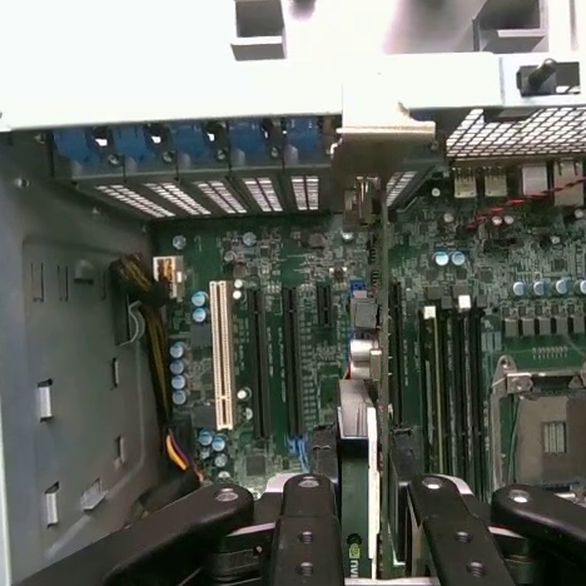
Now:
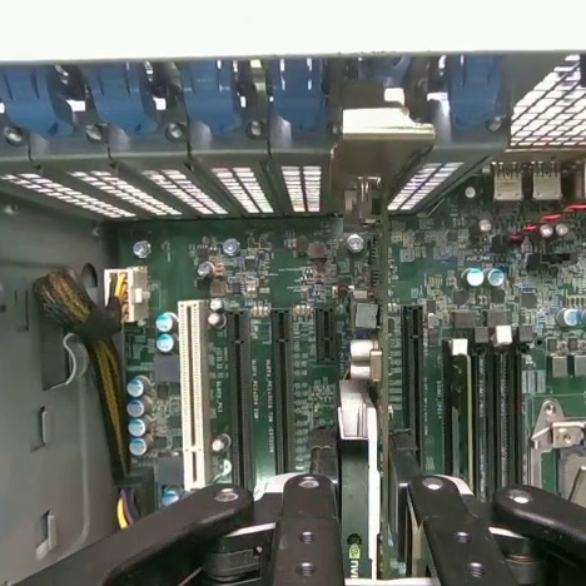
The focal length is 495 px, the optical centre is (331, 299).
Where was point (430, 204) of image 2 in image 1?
[403, 202]
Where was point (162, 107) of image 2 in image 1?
[212, 139]
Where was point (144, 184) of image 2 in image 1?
[192, 191]
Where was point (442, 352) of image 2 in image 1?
[418, 319]
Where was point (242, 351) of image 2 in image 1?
[259, 320]
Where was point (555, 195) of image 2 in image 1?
[502, 193]
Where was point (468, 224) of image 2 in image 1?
[436, 217]
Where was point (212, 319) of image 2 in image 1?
[235, 296]
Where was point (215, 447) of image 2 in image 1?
[240, 396]
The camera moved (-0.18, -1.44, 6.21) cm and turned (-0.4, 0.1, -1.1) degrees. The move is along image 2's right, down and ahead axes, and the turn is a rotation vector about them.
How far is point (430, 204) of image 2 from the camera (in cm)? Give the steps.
Match in image 1: (403, 202)
Lens distortion: small
Corrected for the turn = (403, 202) rotated by (0.4, -0.1, 1.1) degrees = (404, 200)
Disparity in x = 404 - 430 = -26 px
Pixels from centre = 404 - 331 = 73 px
Depth = (focal length * move right - pixels from centre * move ahead) / disparity = (495 * (-0.18) - 73 * 6.21) / (-26) = (-89.1 - 453.33) / (-26) = -542.43 / (-26) = 20.9 cm
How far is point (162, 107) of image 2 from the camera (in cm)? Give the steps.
Match in image 1: (212, 139)
Lens distortion: small
Corrected for the turn = (212, 139) rotated by (0.4, -0.1, 1.1) degrees = (214, 133)
Disparity in x = 214 - 162 = 52 px
Pixels from centre = 214 - 331 = -117 px
Depth = (focal length * move right - pixels from centre * move ahead) / disparity = (495 * (-0.18) - (-117) * 6.21) / 52 = (-89.1 - (-726.57)) / 52 = 637.47 / 52 = 12.3 cm
